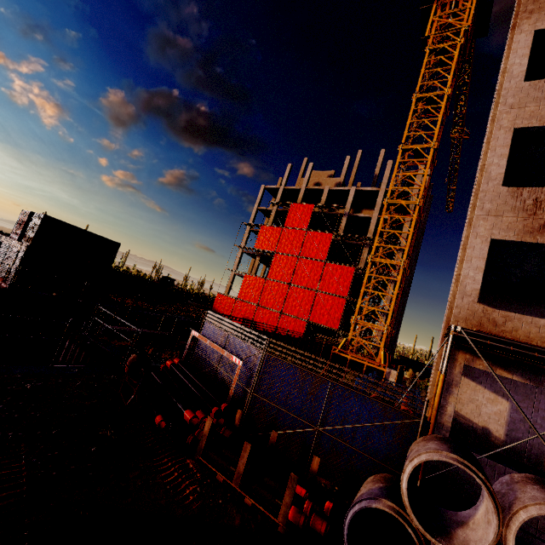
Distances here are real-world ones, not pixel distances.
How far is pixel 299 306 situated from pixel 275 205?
18.2 m

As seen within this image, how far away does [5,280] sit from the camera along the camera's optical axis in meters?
16.6

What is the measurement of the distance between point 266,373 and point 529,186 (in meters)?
14.1

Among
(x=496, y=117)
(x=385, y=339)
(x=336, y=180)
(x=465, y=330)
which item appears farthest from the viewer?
(x=336, y=180)

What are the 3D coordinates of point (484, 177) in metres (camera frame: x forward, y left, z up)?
(9.15, -7.10, 3.19)

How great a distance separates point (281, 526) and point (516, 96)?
553 inches

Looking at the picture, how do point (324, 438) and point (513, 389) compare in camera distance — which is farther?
point (513, 389)

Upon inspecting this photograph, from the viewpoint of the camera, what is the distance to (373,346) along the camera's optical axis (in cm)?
3150

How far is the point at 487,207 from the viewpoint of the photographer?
885 centimetres

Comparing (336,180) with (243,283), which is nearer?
(243,283)

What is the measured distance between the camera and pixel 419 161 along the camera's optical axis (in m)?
23.9

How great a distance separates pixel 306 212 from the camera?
38.8 metres

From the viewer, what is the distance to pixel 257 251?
43.0 m

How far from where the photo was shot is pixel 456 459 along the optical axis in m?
4.02

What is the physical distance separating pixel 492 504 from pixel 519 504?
15.1 inches

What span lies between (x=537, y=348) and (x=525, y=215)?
5.39 meters

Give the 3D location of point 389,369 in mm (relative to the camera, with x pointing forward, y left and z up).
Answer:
(18156, -7802, -6440)

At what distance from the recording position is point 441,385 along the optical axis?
5512 mm

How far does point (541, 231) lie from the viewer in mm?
8016

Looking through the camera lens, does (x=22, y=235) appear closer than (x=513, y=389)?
No

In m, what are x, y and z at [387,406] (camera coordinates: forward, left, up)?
(5.86, -2.48, -2.88)

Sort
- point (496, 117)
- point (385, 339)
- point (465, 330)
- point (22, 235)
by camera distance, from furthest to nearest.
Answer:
point (22, 235)
point (385, 339)
point (496, 117)
point (465, 330)

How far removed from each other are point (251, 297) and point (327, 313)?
1158 cm
